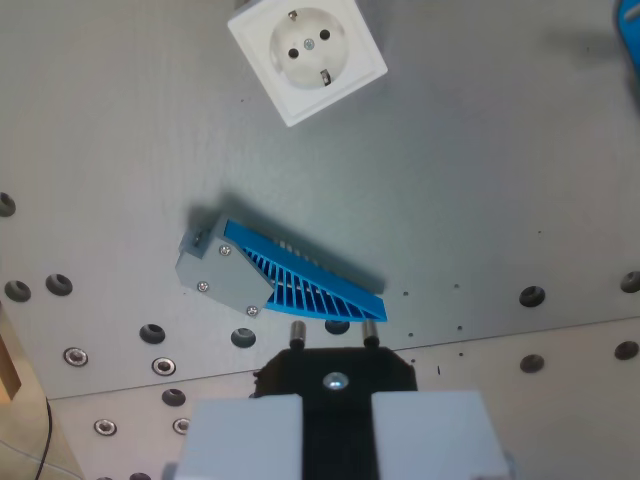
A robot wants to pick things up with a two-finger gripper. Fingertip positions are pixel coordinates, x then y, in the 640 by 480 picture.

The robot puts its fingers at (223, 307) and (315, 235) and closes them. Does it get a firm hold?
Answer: Yes

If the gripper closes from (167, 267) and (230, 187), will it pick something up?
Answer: No

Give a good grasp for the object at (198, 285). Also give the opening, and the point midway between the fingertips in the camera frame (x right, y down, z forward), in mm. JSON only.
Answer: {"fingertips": [[263, 311], [308, 245]], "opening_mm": 61, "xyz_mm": [-25, 18, 412]}

